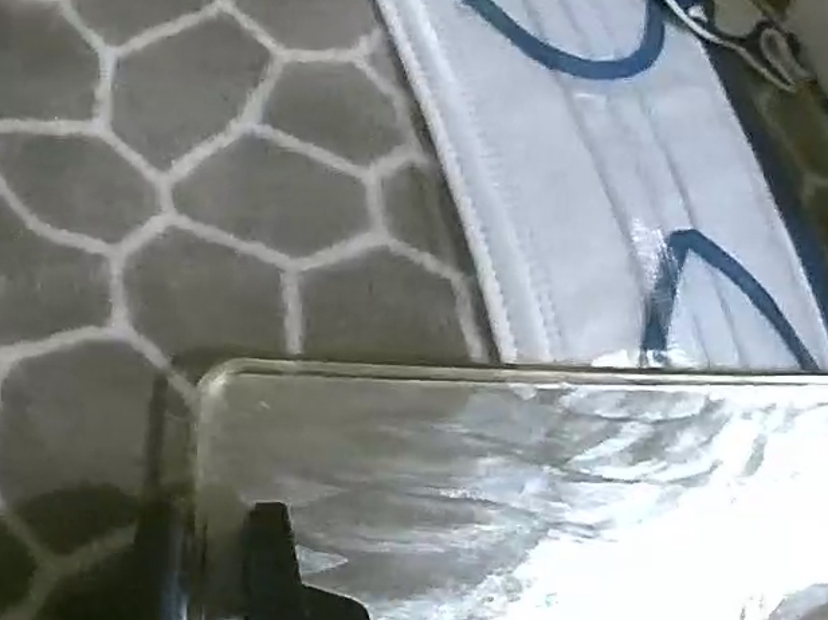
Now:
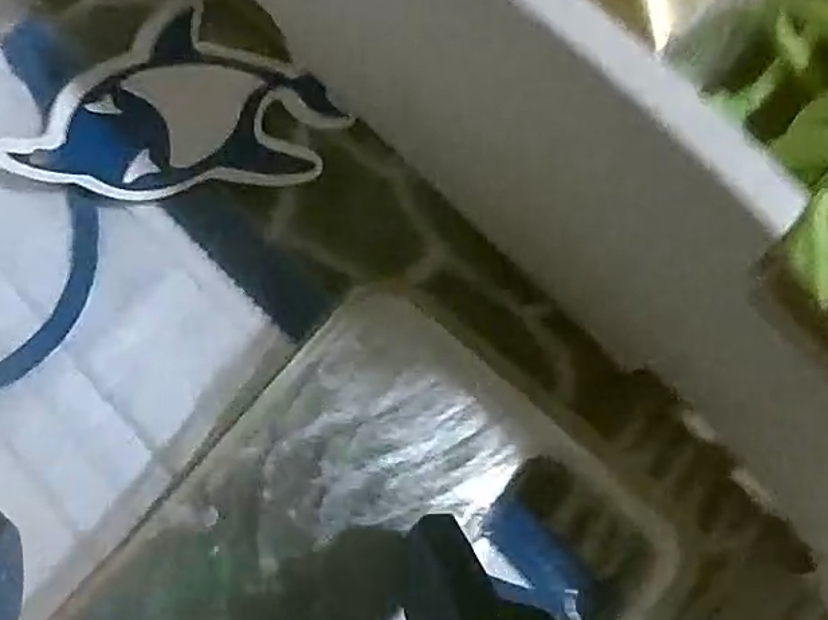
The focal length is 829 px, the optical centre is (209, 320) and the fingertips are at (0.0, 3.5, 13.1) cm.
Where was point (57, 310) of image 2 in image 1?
[630, 58]
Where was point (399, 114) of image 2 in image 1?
out of view
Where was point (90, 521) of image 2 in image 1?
[627, 206]
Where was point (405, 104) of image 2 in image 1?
out of view
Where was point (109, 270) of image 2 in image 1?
[666, 58]
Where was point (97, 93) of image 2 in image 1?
out of view
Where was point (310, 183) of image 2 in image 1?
[785, 92]
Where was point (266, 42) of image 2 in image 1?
out of view
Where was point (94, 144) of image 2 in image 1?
out of view
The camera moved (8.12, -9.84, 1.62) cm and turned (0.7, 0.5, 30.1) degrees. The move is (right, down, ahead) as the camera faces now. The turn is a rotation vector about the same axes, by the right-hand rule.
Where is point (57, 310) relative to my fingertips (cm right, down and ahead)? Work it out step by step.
Match in image 1: (630, 58)
Lens distortion: too large to triangulate
Estimated depth ≈ 15.4 cm
Right of the camera = (x - centre x) · depth / focal length = (57 - 209) · 15.4 / 829 = -2.8 cm
Down from the camera = (y - centre y) · depth / focal length = (310 - 320) · 15.4 / 829 = -0.2 cm
From the fingertips = (right, down, depth) - fingertips = (-2.8, -0.2, 15.4) - (0.0, 3.5, 13.1) = (-2.8, -3.7, 2.3) cm
Would closing now pinch that exact spot? no
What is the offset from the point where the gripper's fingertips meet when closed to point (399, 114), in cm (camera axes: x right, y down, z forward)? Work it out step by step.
Match in image 1: out of view, so can't triangulate
Estimated depth ≈ 14.7 cm
Right of the camera ≈ 3.5 cm
Down from the camera ≈ -3.8 cm
From the fingertips = (right, down, depth) - fingertips = (3.5, -3.8, 14.7) - (0.0, 3.5, 13.1) = (3.5, -7.3, 1.6) cm
Would closing now pinch that exact spot? no
